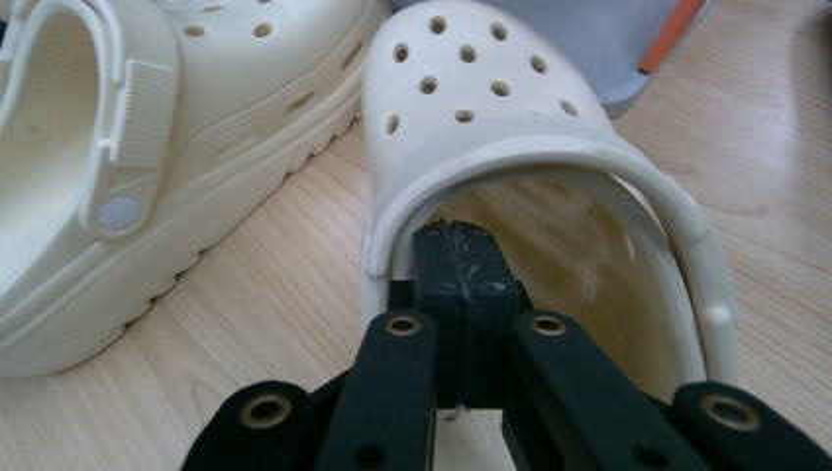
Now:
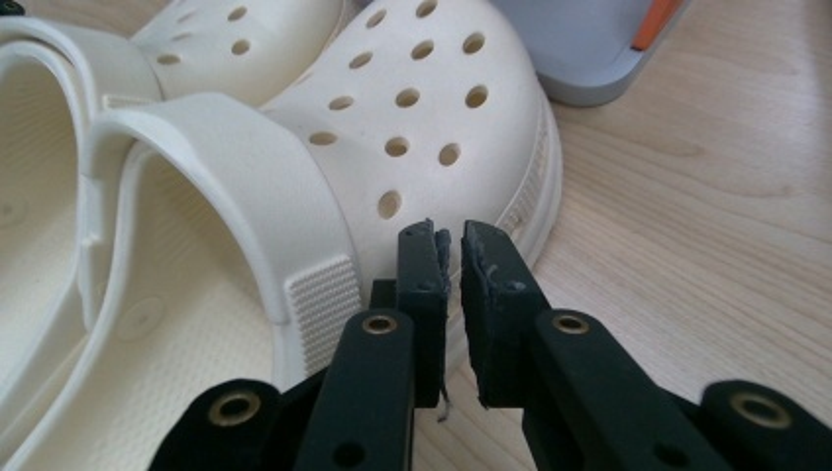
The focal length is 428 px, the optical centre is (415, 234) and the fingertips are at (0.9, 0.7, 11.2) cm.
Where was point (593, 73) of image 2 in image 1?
[602, 89]
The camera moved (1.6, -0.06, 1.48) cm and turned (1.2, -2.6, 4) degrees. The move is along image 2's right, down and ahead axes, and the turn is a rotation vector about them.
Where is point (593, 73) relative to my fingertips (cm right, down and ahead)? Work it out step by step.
Same point in image 1: (602, 89)
Lens distortion: small
Corrected for the turn = (602, 89) rotated by (-1.2, 2.6, -4) degrees = (614, 83)
Shift in x = 614 - 593 = 21 px
Pixels from centre = 614 - 415 = 199 px
Depth = (focal length × move right - pixels from centre × move ahead) / shift = (428 × 1.6 - 199 × 1.48) / 21 = (684.8 - 294.52) / 21 = 390.28 / 21 = 18.6 cm
Right of the camera = (x - centre x) × depth / focal length = (593 - 415) × 18.6 / 428 = 7.7 cm
Down from the camera = (y - centre y) × depth / focal length = (73 - 234) × 18.6 / 428 = -7.0 cm
From the fingertips = (right, down, depth) - fingertips = (7.7, -7.0, 18.6) - (0.9, 0.7, 11.2) = (6.8, -7.7, 7.4) cm
Between the fingers? no
